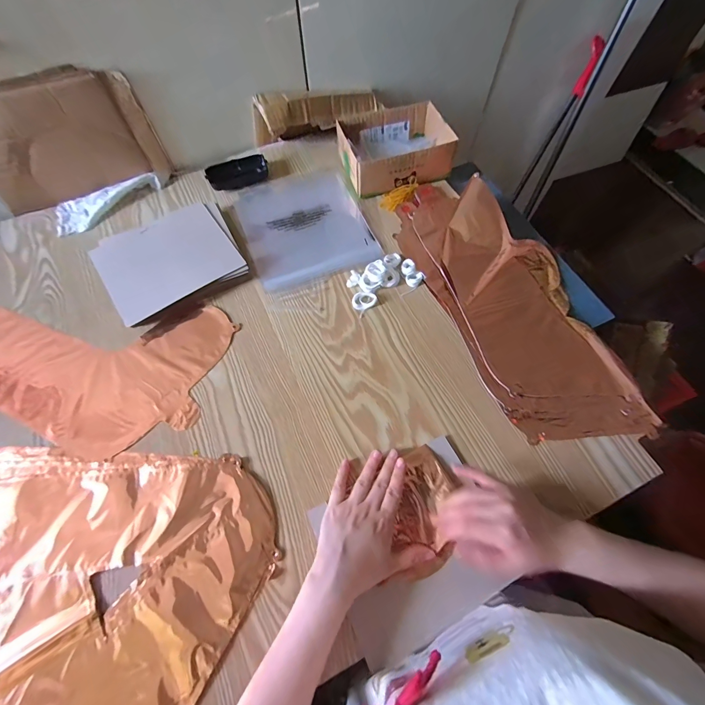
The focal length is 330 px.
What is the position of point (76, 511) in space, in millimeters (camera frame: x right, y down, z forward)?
(-329, 189, 399)

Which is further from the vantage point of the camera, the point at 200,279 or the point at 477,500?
the point at 200,279

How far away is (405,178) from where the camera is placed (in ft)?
1.946

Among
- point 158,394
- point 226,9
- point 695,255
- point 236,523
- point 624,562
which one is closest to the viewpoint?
point 624,562

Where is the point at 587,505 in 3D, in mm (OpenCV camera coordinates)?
(281, 183, 402)

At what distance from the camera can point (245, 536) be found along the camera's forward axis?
15.26 inches

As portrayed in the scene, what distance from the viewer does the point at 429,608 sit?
1.173ft

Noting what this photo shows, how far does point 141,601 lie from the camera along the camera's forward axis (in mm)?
361

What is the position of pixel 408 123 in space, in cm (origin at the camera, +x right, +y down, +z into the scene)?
(10.6, -43.8, 63.4)

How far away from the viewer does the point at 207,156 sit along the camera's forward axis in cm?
63.9

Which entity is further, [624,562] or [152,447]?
[152,447]

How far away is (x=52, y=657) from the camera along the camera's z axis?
33.9cm

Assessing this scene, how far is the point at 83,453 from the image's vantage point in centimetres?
43.1

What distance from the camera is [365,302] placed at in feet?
1.684

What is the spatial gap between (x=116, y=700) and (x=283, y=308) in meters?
0.463

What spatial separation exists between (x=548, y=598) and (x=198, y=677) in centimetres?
40.2

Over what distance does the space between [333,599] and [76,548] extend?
307mm

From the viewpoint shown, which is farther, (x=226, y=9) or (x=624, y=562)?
(x=226, y=9)

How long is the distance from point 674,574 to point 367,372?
0.364 meters

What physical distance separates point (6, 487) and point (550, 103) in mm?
1425

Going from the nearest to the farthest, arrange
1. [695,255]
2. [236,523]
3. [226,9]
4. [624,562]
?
1. [624,562]
2. [236,523]
3. [226,9]
4. [695,255]

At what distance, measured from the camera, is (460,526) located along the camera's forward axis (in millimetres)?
336

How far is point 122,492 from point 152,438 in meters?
0.067
